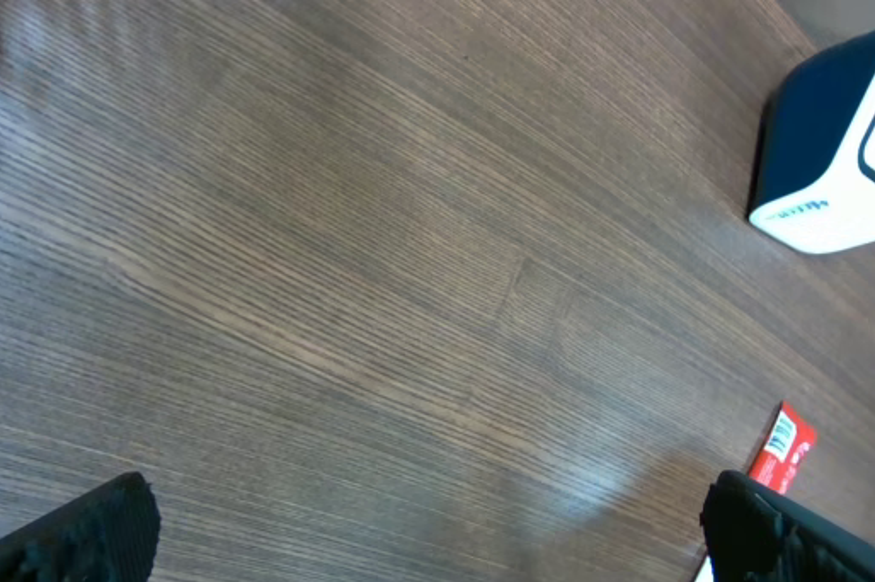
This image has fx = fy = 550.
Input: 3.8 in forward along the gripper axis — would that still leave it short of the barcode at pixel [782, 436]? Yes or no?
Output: Yes
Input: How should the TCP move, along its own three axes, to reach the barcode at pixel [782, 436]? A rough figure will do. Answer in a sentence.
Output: Measured from the fingertips in gripper coordinates, the barcode at pixel [782, 436] lies 24 cm to the right, 18 cm down and 23 cm forward.
